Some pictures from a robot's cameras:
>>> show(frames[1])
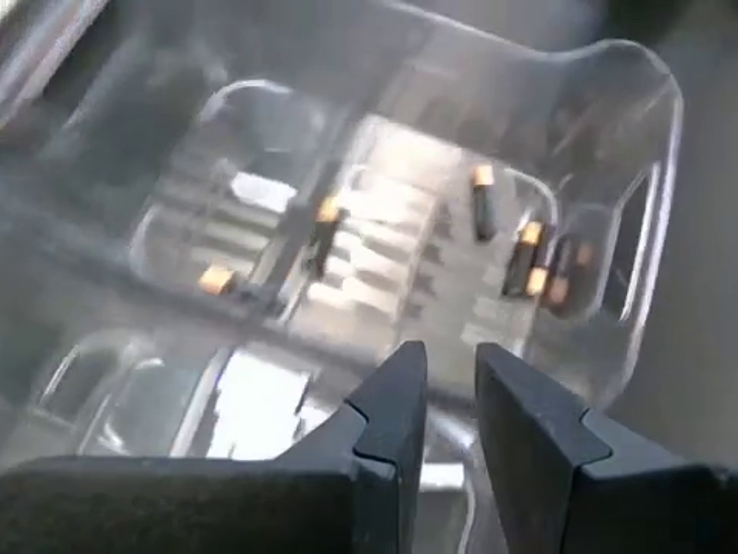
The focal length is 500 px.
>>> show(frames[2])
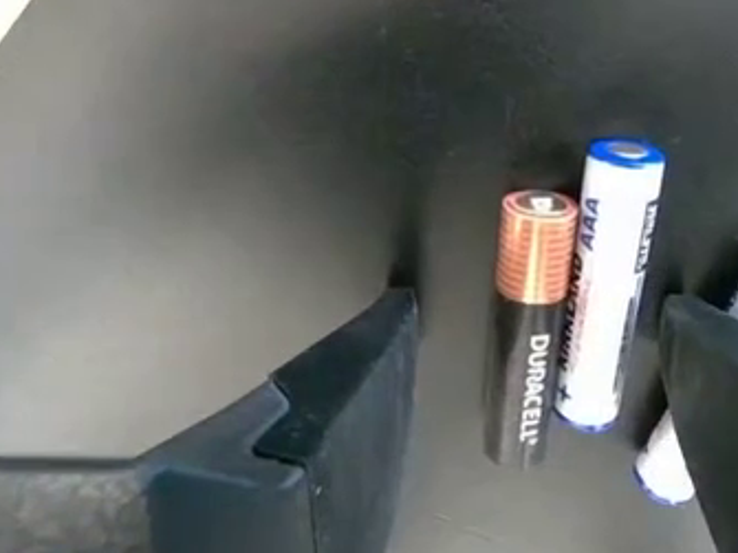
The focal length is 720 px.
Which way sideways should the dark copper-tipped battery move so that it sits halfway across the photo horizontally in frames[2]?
left
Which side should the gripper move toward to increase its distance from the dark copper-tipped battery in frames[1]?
left
